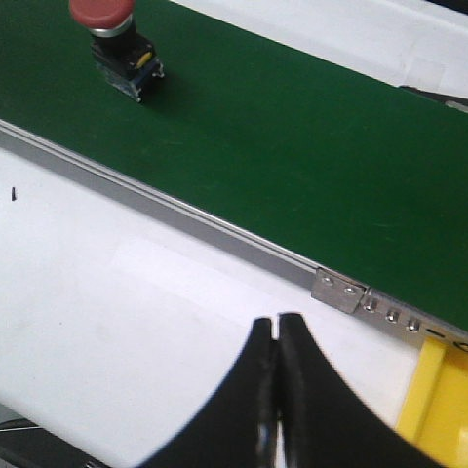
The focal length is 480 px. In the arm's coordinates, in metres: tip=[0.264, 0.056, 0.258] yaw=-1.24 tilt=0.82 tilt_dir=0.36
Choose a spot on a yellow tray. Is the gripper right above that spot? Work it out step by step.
Yellow tray: pixel (452, 410)
Where the gripper would land: (295, 415)
Offset right in the picture: about 0.108 m
Offset up in the picture: about 0.005 m
Picture right, in the arm's axes = (cos(yaw), sin(yaw)) = (cos(-1.24), sin(-1.24)) = (0.325, -0.946)
Picture up, in the arm's axes = (-sin(yaw), cos(yaw)) = (0.946, 0.325)
Move = offset right * picture right + offset up * picture up = 0.108 * (0.325, -0.946) + 0.005 * (0.946, 0.325) = (0.040, -0.101) m
New position = tip + move = (0.264, 0.056) + (0.040, -0.101) = (0.304, -0.045) m
Length of the move = sqrt(0.040^2 + (-0.101)^2) = 0.109 m
Lined up (within 0.02 m)? 0.109 >= 0.02, so no
